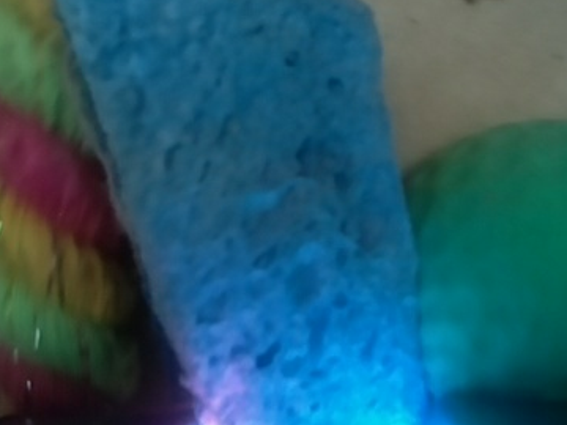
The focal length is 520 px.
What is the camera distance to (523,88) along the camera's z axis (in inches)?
2.70

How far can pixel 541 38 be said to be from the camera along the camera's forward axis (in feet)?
0.222

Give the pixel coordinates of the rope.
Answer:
(16,175)

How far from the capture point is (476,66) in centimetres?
6.8

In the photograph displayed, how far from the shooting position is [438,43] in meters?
0.067

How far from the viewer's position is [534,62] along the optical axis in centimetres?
6.8

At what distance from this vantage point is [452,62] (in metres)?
0.068

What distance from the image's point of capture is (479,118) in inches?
2.72

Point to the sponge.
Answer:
[268,285]
